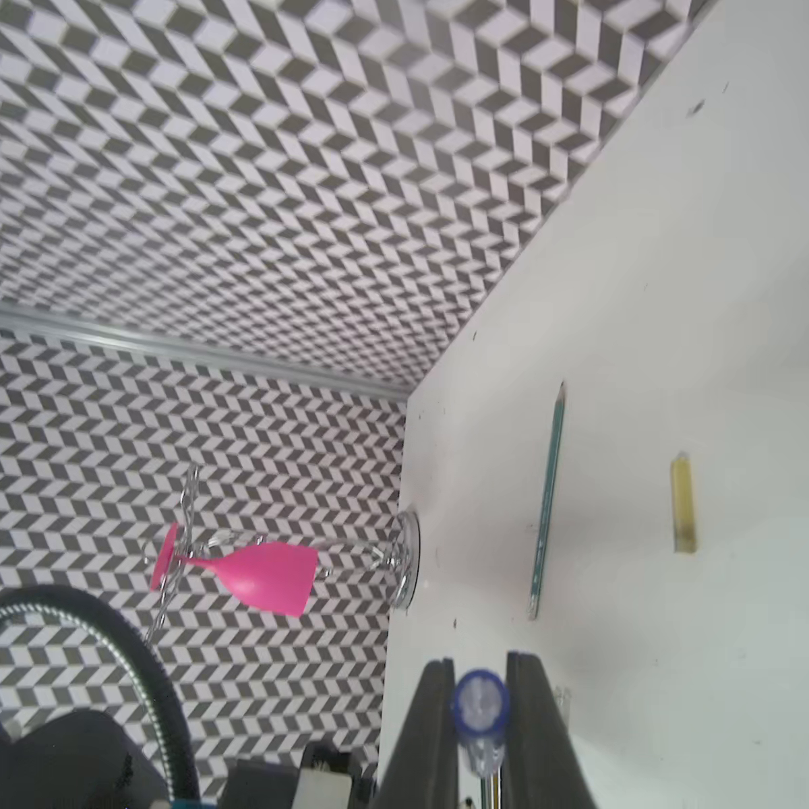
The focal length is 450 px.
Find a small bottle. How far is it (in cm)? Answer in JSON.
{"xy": [478, 706], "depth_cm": 7.6}
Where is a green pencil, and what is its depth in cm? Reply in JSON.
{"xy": [559, 408], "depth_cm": 36.1}
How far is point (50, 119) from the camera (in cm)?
41.0
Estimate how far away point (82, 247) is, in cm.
56.9
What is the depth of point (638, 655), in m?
0.26
